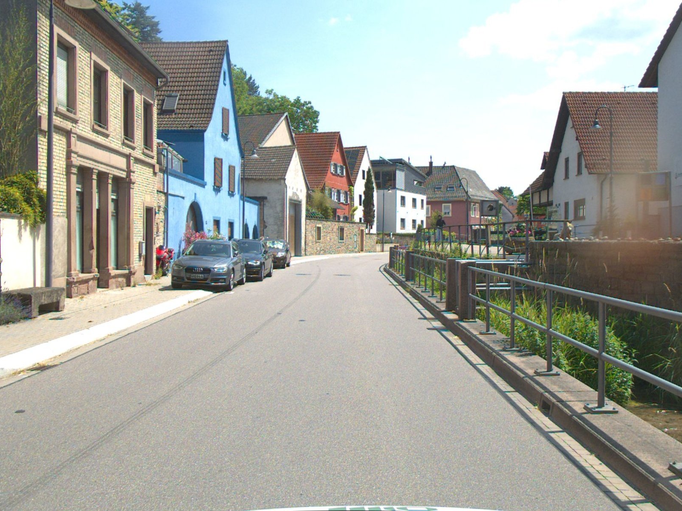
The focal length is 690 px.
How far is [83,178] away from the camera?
18386 millimetres

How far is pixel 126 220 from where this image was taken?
70.0 feet

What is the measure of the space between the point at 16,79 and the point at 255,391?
33.1 ft

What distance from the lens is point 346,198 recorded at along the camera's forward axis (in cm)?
7257

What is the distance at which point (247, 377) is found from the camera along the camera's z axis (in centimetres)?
829

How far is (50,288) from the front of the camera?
1478 cm

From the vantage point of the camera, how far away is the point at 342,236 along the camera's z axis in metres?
64.5

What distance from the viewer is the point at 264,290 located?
848 inches

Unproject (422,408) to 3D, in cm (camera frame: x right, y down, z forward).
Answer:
(81, 145, 685)

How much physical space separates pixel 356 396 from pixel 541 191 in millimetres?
47050

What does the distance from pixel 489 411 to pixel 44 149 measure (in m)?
12.2

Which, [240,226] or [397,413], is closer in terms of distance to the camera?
[397,413]

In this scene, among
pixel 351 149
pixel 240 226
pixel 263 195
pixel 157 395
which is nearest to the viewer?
pixel 157 395

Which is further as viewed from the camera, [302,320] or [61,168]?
[61,168]

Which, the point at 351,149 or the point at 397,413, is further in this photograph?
the point at 351,149

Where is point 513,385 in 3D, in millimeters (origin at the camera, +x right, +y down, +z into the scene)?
(2060, 1478, 8189)

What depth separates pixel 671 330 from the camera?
10.3 m

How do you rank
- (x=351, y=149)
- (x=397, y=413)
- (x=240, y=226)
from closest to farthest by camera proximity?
1. (x=397, y=413)
2. (x=240, y=226)
3. (x=351, y=149)

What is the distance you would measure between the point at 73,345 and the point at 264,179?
4025 centimetres

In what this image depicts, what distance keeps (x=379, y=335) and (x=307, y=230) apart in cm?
4392

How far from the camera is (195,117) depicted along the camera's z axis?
114 ft

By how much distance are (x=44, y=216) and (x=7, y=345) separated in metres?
5.58

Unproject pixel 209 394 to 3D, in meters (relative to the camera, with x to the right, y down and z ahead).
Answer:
(-1.38, 1.39, 7.28)
